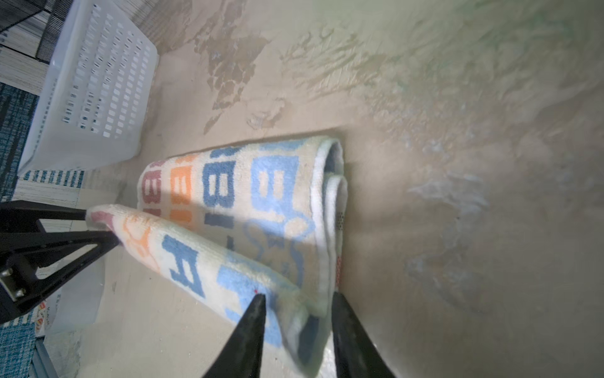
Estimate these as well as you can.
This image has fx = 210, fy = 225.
If I wanted my jaws lined up with the towel @ (x=236, y=223), how far would I slide sideways?
[a] 4.5 cm to the right [b] 4.5 cm to the left
b
Estimate the distance between the camera and the towel @ (x=236, y=223).
[a] 16.1 cm [b] 34.4 cm [c] 7.5 cm [d] 73.6 cm
a
